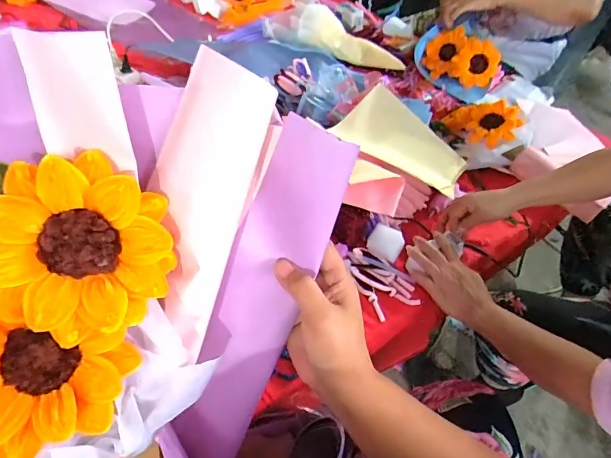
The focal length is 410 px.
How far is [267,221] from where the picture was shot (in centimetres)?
32.6

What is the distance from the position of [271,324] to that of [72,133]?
21.0 centimetres

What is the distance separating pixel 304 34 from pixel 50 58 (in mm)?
1019

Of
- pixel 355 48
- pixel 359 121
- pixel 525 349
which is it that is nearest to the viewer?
pixel 525 349

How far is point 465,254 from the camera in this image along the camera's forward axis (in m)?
0.75

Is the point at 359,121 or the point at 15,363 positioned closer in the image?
the point at 15,363

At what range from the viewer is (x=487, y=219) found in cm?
67.9

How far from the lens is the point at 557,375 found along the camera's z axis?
0.53 m

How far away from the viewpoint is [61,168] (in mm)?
239

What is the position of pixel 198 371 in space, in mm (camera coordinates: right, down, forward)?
(-81, 107, 310)

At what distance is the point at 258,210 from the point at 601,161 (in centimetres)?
67.3

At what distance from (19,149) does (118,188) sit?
8.2 centimetres

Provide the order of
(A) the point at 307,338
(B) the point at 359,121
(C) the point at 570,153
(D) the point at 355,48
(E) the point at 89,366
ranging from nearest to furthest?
(E) the point at 89,366 → (A) the point at 307,338 → (B) the point at 359,121 → (C) the point at 570,153 → (D) the point at 355,48

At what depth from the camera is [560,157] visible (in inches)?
38.47

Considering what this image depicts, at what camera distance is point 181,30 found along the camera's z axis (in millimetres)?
1264

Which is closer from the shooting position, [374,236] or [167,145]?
[167,145]

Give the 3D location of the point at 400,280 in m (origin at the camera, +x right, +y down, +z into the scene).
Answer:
(0.156, 0.085, 0.677)

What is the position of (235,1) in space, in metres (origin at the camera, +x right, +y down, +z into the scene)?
(-0.219, -0.717, 1.297)

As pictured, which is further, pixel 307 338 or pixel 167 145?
pixel 307 338

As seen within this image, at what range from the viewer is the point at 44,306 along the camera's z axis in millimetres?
238

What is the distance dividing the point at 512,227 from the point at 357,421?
597mm

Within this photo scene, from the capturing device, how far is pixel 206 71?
26.5 cm

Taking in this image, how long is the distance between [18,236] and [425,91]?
1.02 m
